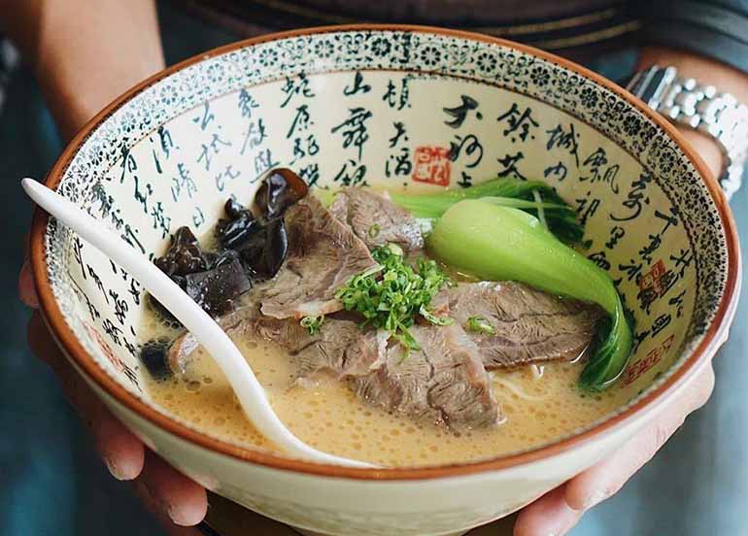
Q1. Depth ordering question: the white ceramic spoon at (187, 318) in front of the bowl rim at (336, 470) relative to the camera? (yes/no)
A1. no

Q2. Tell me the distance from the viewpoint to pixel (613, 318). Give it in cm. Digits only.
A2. 44.4

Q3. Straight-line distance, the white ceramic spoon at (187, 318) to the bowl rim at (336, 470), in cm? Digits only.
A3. 9.2

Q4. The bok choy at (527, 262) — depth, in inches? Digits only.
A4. 18.0

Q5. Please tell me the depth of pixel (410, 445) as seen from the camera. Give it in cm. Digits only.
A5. 41.1

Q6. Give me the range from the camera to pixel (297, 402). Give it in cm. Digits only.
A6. 42.4

